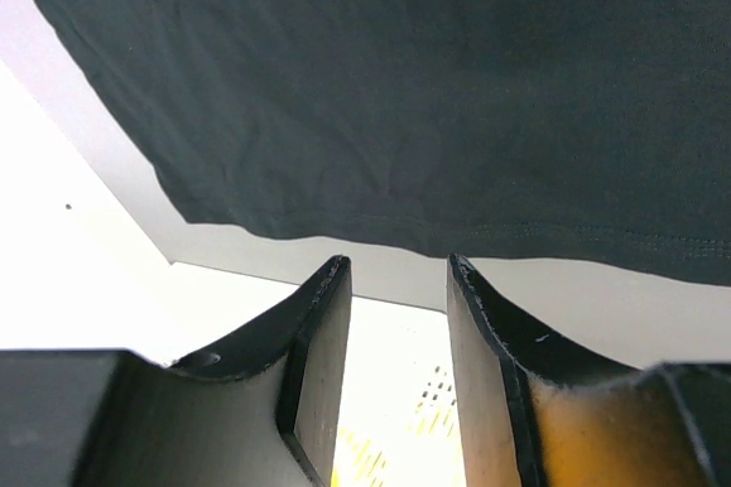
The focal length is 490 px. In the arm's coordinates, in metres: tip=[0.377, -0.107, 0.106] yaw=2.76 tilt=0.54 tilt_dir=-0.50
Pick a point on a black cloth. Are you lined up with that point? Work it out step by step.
Black cloth: at (527, 78)
Going straight down, the gripper lands at: (506, 122)
Error right in the picture ~ 0.005 m
Error up in the picture ~ 0.020 m
Picture right, in the arm's axes = (cos(yaw), sin(yaw)) = (cos(2.76), sin(2.76)) = (-0.928, 0.372)
Picture up, in the arm's axes = (-sin(yaw), cos(yaw)) = (-0.372, -0.928)
Move = error right * picture right + error up * picture up = 0.005 * (-0.928, 0.372) + 0.020 * (-0.372, -0.928) = (-0.012, -0.017) m
Goal = tip + move = (0.377, -0.107) + (-0.012, -0.017) = (0.365, -0.124) m
Length of the move = sqrt((-0.012)**2 + (-0.017)**2) = 0.021 m
Lined up (within 0.02 m)? 0.021 >= 0.02, so no
